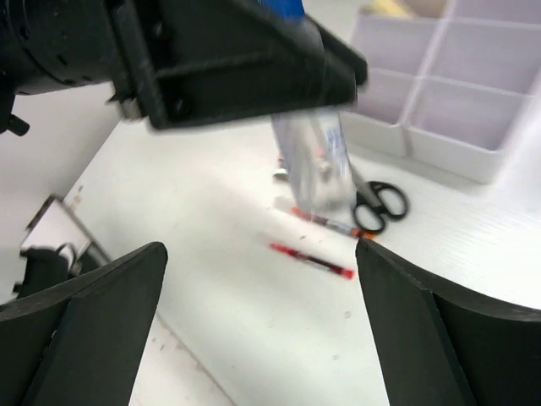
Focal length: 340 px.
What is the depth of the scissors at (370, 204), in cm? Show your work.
Actual size ≈ 6.2 cm
Endpoints: (359, 227), (382, 182)
Size in the image = sqrt((382 - 359)^2 + (227 - 182)^2) = 51 px
Depth = focal length * actual size / size in the image = 340 * 6.2 / 51 = 41.3 cm
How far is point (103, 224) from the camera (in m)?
0.620
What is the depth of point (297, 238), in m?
0.430
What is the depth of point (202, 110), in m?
0.144
